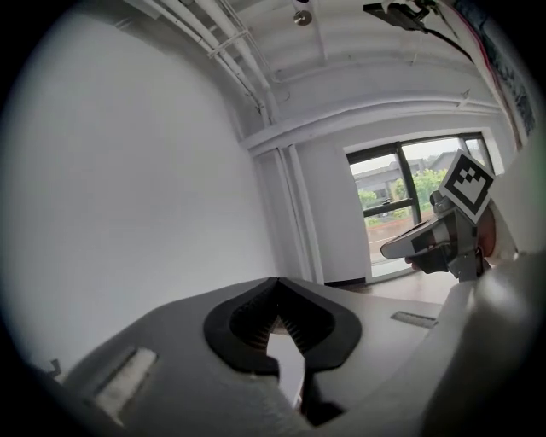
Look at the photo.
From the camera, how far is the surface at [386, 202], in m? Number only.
1.401

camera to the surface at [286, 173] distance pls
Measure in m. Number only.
1.452

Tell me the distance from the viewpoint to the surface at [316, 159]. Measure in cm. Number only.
145.6

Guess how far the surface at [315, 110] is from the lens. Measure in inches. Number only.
39.6

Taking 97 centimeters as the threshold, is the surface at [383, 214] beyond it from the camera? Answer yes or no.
Yes.

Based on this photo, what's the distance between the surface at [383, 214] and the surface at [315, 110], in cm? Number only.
150.4

